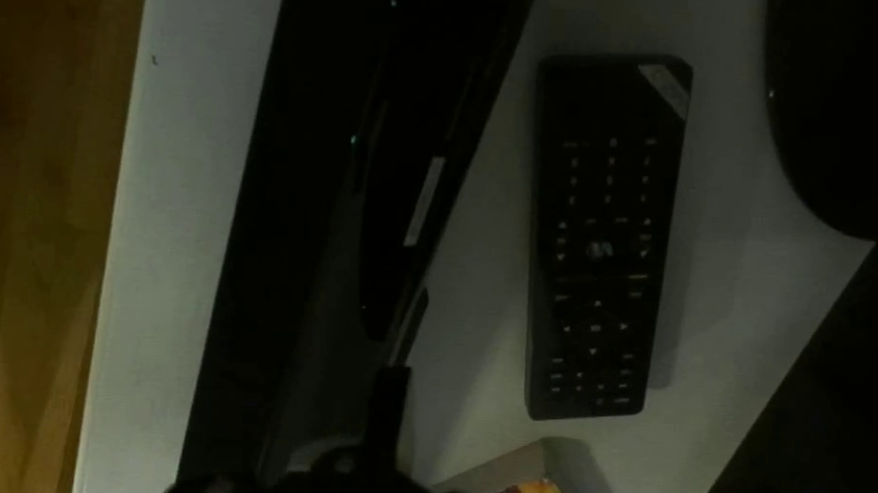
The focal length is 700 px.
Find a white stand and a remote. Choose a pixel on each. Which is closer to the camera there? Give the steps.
White stand: at (176, 91), depth ≈ 25.3 cm
Remote: at (603, 236), depth ≈ 27.9 cm
Compare the depths: 25.3 < 27.9
Answer: white stand
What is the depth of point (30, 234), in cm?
91.8
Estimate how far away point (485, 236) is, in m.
0.292
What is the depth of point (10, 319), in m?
0.979
